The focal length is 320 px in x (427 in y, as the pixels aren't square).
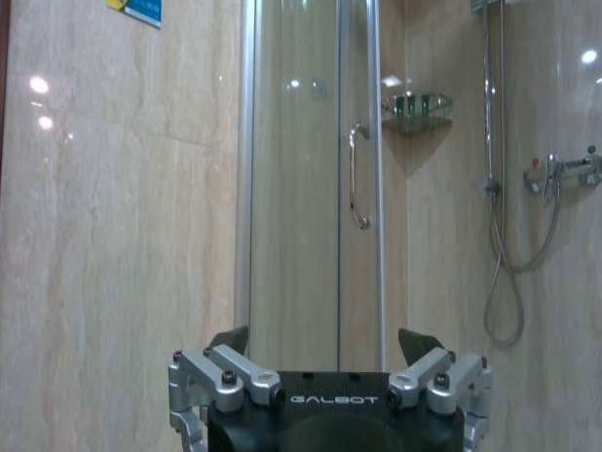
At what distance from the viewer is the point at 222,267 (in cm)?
88.4

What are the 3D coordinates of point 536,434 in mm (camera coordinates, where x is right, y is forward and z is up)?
(769, 1011, -512)

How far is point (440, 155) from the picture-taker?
1329mm

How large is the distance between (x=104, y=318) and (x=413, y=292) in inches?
45.20

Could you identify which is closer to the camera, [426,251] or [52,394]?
[52,394]

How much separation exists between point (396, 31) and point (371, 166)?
1069 mm

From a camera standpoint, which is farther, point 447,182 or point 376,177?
point 447,182

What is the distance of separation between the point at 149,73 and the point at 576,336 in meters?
1.34

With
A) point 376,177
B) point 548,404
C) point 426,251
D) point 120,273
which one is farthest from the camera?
point 426,251

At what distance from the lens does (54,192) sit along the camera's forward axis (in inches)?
26.38

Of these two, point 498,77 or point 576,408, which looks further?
point 498,77

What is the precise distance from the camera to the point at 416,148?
1417 mm

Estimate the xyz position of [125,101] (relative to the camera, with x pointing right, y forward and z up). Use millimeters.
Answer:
(-411, 756, 218)

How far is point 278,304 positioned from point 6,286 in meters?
0.54

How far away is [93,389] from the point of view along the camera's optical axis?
695 millimetres

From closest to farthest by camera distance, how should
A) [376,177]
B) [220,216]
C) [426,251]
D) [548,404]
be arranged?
1. [376,177]
2. [220,216]
3. [548,404]
4. [426,251]

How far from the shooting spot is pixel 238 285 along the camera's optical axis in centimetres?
89.5

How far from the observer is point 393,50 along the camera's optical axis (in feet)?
4.68

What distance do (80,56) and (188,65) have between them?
0.776 feet

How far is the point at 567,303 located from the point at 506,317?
0.588 ft

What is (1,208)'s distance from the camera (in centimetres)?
62.2

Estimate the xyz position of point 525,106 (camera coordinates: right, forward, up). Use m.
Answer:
(0.791, 1.101, 0.315)

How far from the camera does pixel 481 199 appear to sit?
3.905 ft
